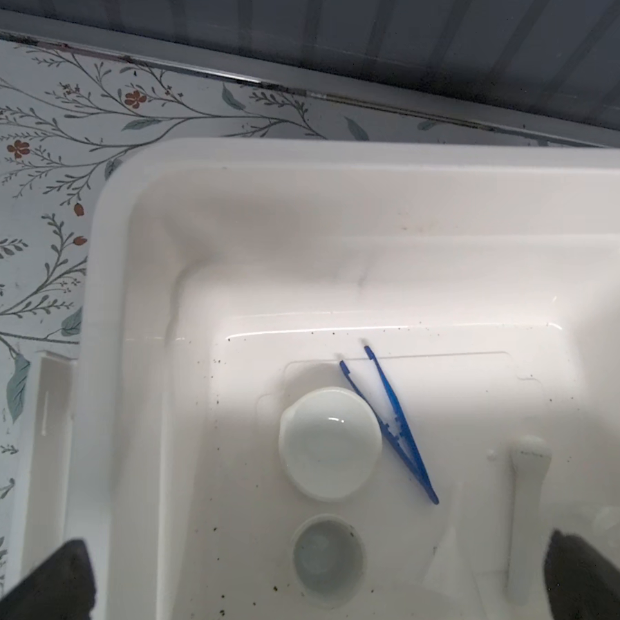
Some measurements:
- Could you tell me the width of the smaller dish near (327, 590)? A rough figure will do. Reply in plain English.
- Best guess: 41 mm.
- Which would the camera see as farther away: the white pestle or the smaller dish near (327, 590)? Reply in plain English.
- The white pestle is the farther one.
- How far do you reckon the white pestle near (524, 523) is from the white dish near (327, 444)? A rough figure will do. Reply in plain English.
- About 148 mm.
